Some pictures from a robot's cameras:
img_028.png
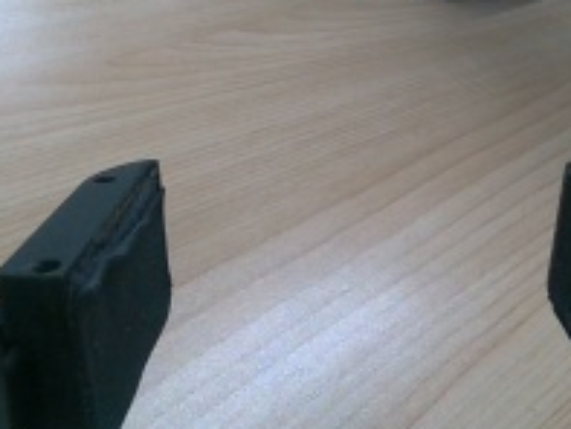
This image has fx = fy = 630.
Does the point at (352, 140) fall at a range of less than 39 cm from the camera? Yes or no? Yes
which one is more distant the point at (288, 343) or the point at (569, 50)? The point at (569, 50)
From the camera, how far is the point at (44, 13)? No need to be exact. About 27 cm
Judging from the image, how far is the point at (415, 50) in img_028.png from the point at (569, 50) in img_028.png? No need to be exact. About 10 cm
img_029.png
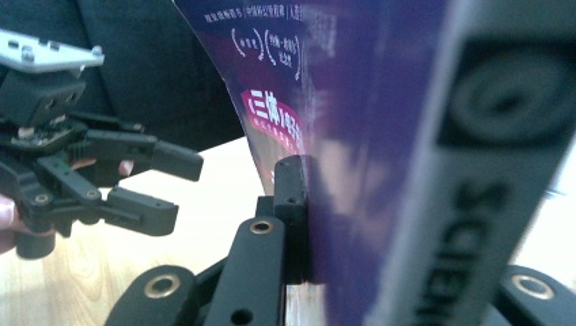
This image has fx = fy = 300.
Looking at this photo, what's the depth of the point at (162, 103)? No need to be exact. About 115 cm
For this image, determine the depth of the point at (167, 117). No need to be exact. About 118 cm
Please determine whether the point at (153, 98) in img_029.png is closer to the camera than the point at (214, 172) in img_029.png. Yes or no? No
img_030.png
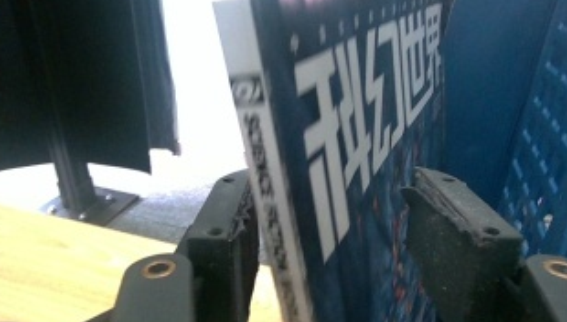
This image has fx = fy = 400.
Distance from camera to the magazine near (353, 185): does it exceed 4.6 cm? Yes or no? Yes
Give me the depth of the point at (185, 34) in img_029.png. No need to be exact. About 111 cm
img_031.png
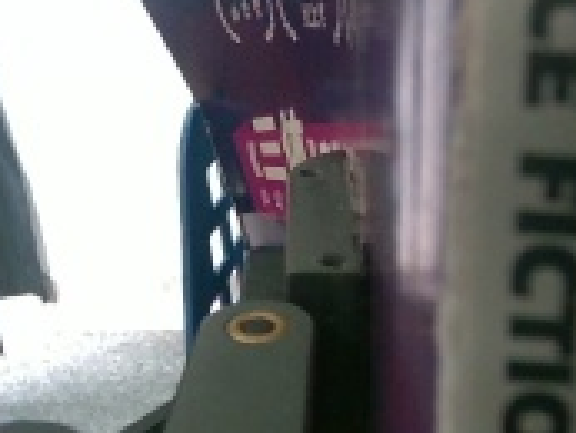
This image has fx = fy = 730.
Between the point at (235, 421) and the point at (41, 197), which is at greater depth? The point at (41, 197)
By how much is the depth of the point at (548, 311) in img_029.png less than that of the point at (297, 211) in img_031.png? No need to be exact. 4 cm
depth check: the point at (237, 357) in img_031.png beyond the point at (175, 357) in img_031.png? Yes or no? No
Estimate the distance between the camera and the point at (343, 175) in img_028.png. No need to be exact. About 24 cm
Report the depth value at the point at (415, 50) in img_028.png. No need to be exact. About 31 cm
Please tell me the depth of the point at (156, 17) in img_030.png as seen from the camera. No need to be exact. About 159 cm
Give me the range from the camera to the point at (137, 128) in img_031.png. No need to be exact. About 167 cm
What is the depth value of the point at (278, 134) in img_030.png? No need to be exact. About 7 cm
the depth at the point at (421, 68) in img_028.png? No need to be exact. About 30 cm
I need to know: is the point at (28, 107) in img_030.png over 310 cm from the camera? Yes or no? No
